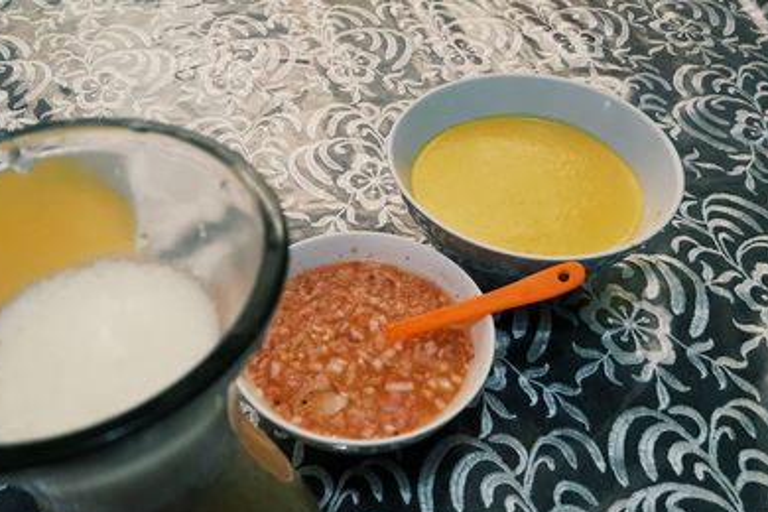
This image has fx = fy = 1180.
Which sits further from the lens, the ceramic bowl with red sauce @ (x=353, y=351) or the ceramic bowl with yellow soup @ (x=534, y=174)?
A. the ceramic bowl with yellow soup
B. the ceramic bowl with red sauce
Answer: A
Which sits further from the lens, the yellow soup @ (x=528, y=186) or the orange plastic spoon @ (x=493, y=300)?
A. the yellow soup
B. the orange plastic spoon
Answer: A
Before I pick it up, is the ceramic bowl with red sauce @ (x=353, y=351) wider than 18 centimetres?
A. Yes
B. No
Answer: B
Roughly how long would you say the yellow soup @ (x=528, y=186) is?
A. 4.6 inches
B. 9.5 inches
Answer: A
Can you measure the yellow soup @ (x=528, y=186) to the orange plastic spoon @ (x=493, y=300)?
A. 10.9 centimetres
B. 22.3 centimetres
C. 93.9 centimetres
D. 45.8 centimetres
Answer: A
